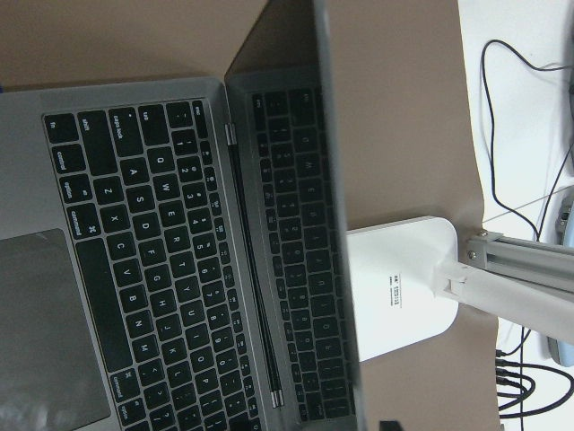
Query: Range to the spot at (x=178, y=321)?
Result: 31.1 cm
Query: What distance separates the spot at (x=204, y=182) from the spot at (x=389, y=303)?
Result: 20.4 cm
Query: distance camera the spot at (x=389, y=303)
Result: 38.7 cm
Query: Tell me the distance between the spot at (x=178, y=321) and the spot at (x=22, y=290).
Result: 10.4 cm
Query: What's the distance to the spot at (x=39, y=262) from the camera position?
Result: 26.8 cm
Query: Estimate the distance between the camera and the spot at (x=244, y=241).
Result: 32.9 cm
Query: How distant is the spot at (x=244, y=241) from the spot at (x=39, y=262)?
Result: 14.0 cm
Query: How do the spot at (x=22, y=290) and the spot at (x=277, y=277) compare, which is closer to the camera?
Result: The spot at (x=22, y=290)
